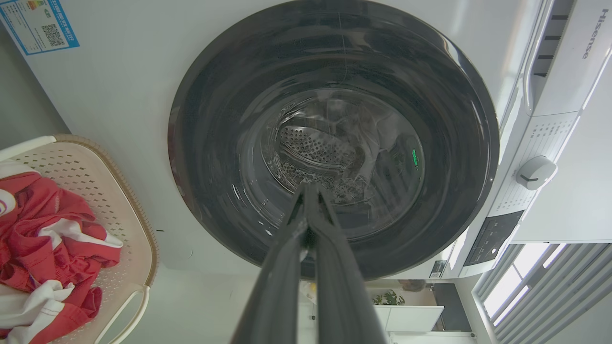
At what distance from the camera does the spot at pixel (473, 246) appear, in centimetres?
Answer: ~48.5cm
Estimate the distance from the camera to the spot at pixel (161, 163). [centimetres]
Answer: ~40.7cm
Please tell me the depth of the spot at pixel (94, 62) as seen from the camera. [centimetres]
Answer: ~31.6cm
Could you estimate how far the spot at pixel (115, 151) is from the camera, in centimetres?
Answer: ~40.5cm
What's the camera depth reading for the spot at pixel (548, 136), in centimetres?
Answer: ~33.5cm
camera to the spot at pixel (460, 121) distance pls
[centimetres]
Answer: ~28.8cm
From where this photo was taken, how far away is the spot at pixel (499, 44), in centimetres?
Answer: ~26.8cm
